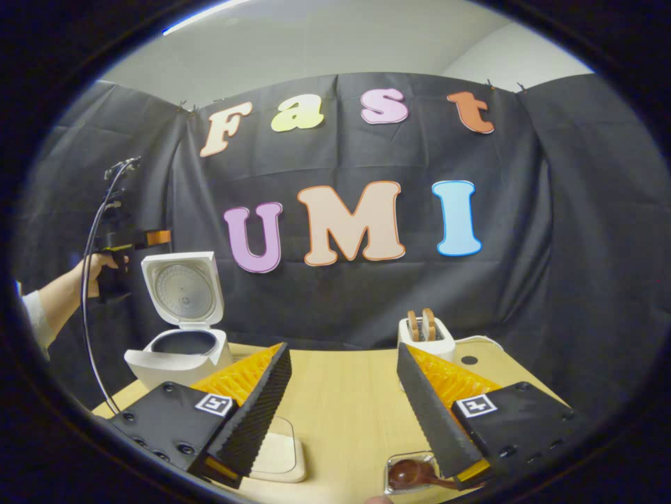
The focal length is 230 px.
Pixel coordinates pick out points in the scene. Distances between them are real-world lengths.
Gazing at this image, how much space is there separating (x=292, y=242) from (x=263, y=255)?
13.6 centimetres

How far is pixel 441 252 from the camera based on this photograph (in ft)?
2.273

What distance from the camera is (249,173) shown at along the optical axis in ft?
2.631

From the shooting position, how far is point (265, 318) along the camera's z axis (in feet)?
2.809

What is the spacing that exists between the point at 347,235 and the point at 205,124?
1.010m

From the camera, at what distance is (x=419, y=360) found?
114 mm

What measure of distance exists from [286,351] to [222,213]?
87.9 cm

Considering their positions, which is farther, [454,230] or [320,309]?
[320,309]

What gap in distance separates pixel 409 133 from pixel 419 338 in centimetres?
74.7

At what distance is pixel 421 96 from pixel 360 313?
39.47 inches

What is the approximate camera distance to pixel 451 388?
0.079 meters

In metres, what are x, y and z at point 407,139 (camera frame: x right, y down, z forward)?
(0.248, -0.455, 0.674)

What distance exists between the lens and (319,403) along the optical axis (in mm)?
411

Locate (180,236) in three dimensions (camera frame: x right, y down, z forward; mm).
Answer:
(-692, -79, 822)

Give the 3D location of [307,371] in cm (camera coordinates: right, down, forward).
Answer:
(-8.8, 38.9, 56.1)

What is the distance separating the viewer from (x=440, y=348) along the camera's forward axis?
390mm

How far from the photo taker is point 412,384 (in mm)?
101

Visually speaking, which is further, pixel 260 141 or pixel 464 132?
pixel 260 141

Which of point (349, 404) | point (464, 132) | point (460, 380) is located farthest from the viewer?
point (464, 132)

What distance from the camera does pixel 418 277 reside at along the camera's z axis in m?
0.720

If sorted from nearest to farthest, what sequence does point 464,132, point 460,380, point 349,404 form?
1. point 460,380
2. point 349,404
3. point 464,132

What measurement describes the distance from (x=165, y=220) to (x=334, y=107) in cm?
90.7
